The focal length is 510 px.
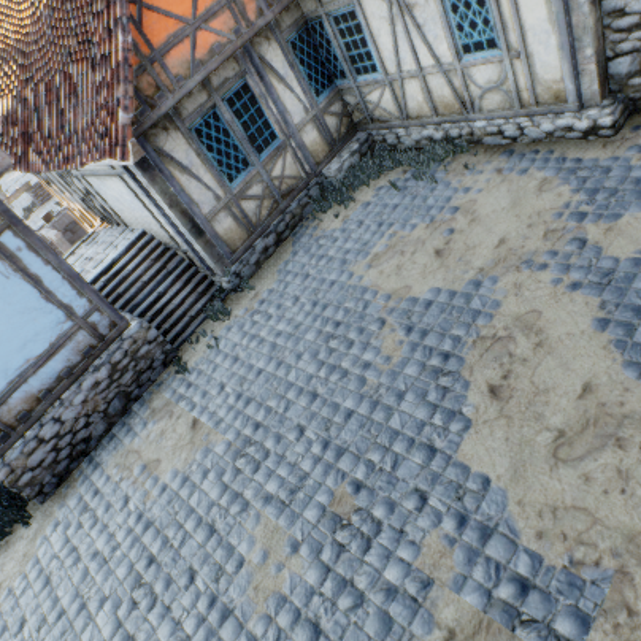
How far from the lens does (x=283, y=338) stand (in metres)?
8.33

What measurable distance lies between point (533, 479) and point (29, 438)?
7.45 meters

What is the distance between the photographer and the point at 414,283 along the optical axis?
25.4 ft

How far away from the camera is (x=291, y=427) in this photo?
22.7ft

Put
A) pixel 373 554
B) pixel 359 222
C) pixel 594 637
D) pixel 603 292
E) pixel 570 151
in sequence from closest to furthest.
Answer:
pixel 594 637 < pixel 373 554 < pixel 603 292 < pixel 570 151 < pixel 359 222

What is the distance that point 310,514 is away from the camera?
5844 mm

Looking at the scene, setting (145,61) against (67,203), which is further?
(67,203)

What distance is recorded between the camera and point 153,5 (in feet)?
24.8

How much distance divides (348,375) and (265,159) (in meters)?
5.08

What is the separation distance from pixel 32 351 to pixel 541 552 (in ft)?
25.0

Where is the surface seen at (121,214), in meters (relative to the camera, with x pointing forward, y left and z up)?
(10.87, 4.25, 2.23)

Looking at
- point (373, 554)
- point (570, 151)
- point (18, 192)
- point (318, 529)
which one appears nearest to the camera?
point (373, 554)

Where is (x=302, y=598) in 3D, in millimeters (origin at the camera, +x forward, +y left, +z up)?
(5204, 194, -2917)

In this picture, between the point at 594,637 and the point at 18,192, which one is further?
the point at 18,192

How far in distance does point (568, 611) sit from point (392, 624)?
1.53m

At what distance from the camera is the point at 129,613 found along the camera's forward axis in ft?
19.9

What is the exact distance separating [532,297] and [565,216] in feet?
5.07

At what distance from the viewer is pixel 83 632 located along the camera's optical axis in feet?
20.3

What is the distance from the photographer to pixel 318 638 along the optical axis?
4.86 meters

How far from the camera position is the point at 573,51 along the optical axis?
751 cm

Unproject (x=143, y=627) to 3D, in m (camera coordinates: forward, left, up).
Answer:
(5.85, 2.09, -3.63)

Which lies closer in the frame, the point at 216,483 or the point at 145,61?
the point at 216,483

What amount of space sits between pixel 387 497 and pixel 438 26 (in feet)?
24.3
